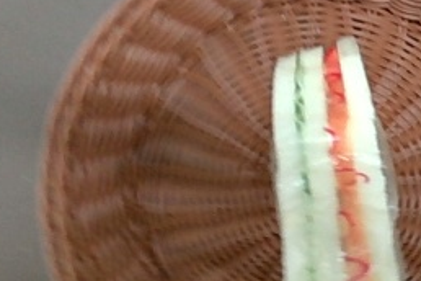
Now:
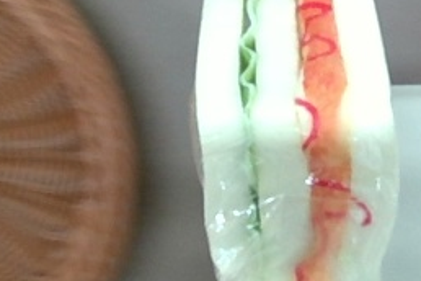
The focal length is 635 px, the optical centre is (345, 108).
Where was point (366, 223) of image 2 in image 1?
moved
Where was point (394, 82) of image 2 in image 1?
out of view
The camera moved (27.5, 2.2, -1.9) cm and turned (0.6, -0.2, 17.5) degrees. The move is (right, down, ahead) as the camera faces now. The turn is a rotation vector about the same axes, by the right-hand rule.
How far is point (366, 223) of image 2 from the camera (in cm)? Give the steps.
Match in image 1: it moved, so can't triangulate
Depth ≈ 13.7 cm
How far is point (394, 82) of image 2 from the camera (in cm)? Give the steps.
Match in image 1: out of view, so can't triangulate
Depth ≈ 41.0 cm
